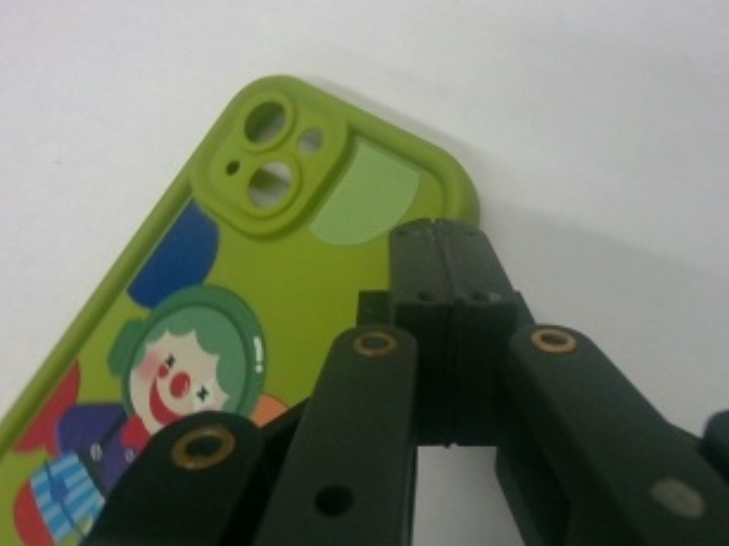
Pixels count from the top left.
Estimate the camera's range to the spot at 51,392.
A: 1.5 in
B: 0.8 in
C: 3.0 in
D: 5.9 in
D
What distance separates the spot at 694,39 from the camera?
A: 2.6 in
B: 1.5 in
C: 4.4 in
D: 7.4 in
C
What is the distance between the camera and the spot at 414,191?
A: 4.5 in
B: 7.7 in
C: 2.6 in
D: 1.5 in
A
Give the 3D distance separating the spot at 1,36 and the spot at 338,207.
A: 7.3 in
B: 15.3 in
A
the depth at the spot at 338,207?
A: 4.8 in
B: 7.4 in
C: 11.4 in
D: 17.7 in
A
